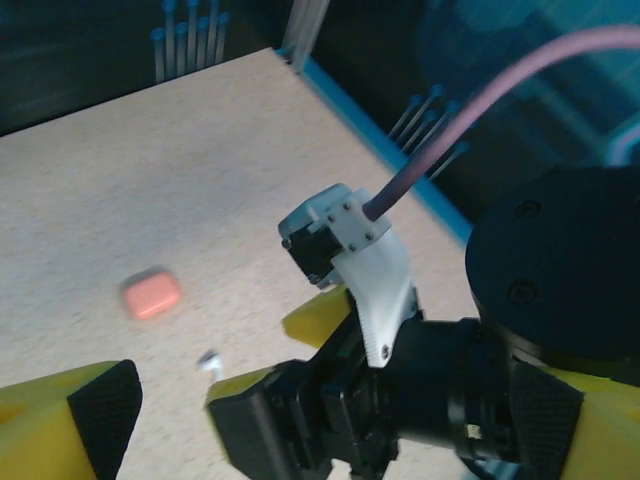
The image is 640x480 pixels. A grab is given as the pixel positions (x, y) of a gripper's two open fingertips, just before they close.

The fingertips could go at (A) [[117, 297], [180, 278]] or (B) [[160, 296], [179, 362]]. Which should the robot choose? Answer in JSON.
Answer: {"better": "A", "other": "finger_hits_object"}

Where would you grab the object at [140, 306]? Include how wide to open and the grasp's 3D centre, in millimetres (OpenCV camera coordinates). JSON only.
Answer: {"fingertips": [[141, 276], [167, 320]], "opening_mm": 62, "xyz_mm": [-195, 69, 457]}

